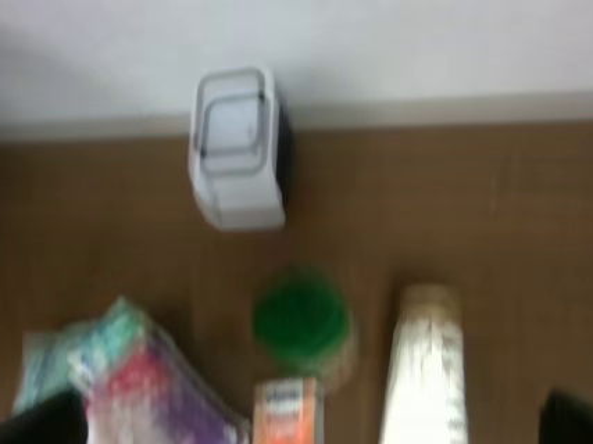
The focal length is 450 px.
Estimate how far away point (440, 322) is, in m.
0.325
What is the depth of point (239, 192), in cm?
44.3
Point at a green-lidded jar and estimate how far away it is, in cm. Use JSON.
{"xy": [303, 328], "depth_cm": 31.2}
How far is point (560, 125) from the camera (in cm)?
42.3
